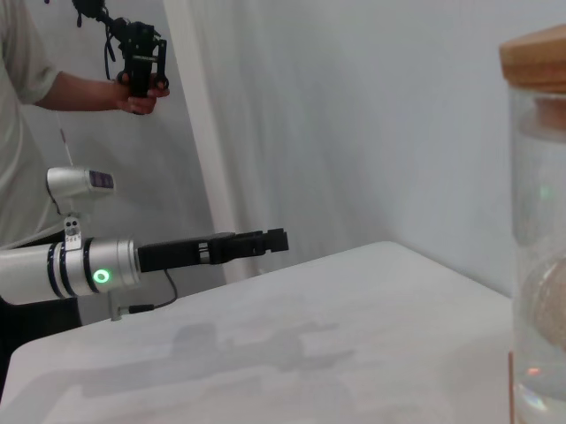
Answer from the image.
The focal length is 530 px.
- Give me the range from the camera to the point at (x=40, y=74). Tell me briefly.
- 43.7 inches from the camera.
- Find the real distance, not the image one, between the person at (x=34, y=79) and the point at (x=166, y=167). Tell me briefly.
- Around 28.0 inches, point to point.
- Find the depth of the person at (x=34, y=79). Tell me briefly.
- Close to 43.4 inches.
- Distance from the point at (x=467, y=162) to the point at (x=40, y=74)? Tell me briefly.
- Best guess: 34.2 inches.
- From the camera's point of view, is the point at (x=129, y=34) or the point at (x=467, y=162) farther away? Tell me briefly.
- I think the point at (x=129, y=34).
- Which is further off, the point at (x=271, y=60) or the point at (x=424, y=249)? Tell me briefly.
- The point at (x=271, y=60) is further.
- Which object lies further away from the lens, the point at (x=278, y=102) or the point at (x=166, y=167)? Tell me briefly.
- The point at (x=166, y=167) sits farther back.
